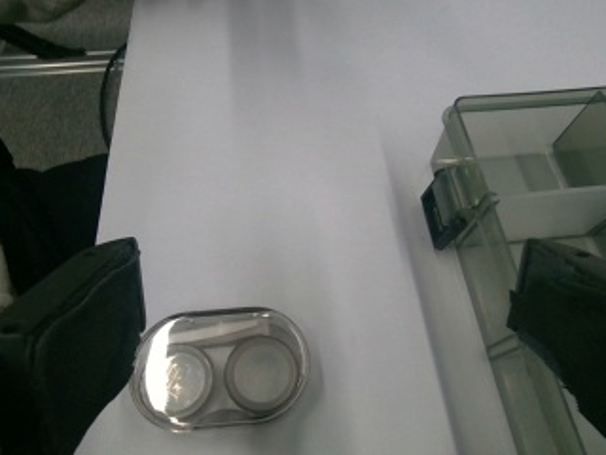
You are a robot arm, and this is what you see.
3D dist the spot at <303, 129> to the spot at <504, 33>	15 centimeters
depth reading for the spot at <557, 196>	15 centimeters
line length the spot at <487, 200> to the spot at <67, 232>	28 centimeters
farther-by the spot at <67, 232> vs the spot at <487, 200>	14 centimeters
range to the spot at <303, 129>	22 centimeters
measured depth of the spot at <449, 211>	16 centimeters
